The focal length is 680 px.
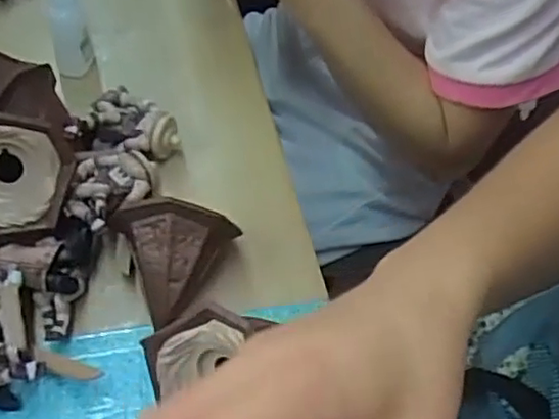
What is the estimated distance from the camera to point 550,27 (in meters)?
0.44

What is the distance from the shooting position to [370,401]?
22.1 cm

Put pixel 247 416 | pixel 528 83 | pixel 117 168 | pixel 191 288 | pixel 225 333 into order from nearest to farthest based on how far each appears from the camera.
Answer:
pixel 247 416 < pixel 225 333 < pixel 191 288 < pixel 117 168 < pixel 528 83

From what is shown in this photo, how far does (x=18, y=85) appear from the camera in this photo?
1.337 ft

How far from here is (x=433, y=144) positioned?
0.51m

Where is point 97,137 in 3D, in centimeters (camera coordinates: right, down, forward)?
(-11.5, -4.5, 43.2)

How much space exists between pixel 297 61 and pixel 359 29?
8.14 inches

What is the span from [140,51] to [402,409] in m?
0.40

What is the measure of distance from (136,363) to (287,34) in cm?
46.9

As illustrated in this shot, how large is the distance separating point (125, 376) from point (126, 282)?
2.01 inches

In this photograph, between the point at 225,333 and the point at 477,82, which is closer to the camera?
the point at 225,333

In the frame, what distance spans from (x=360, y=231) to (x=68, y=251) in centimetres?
38.4

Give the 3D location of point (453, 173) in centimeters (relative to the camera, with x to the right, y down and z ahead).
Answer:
(14.5, -3.0, 56.1)

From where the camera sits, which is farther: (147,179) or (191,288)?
(147,179)

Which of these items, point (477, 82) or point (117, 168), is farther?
point (477, 82)

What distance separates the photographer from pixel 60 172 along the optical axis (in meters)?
0.36

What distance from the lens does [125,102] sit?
0.43 m

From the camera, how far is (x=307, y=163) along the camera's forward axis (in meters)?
0.65

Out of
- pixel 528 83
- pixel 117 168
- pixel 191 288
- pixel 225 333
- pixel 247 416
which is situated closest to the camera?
pixel 247 416

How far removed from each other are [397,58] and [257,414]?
0.37 m

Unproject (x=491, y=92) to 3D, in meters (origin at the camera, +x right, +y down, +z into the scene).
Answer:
(0.147, -0.082, 0.469)

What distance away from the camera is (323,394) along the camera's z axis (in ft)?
0.71

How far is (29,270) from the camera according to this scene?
34.2 centimetres
